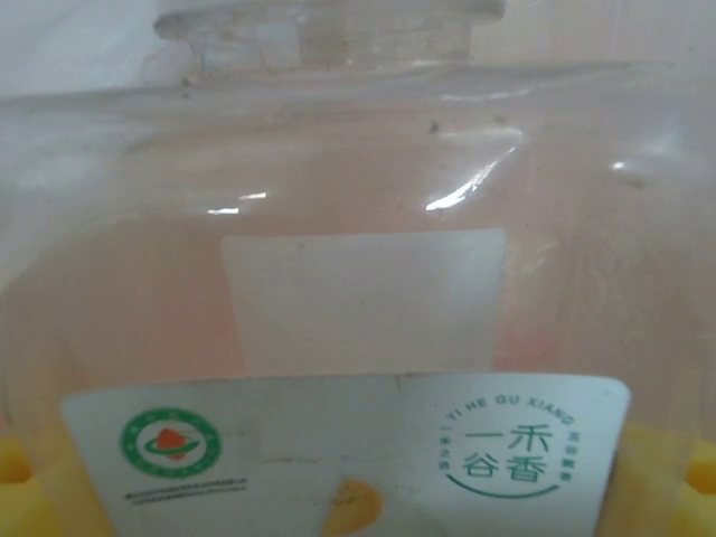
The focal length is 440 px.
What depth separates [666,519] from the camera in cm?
6.0

